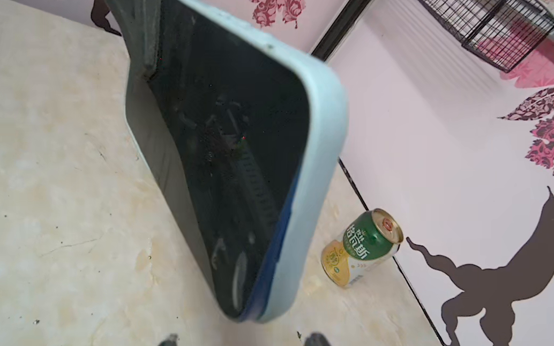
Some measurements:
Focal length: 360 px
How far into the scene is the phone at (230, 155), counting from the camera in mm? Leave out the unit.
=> 104
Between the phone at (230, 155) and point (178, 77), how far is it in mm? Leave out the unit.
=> 49
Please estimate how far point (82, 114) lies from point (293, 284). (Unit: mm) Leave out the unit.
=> 476
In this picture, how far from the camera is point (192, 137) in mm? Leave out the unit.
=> 124
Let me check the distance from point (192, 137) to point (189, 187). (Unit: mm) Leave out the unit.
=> 16
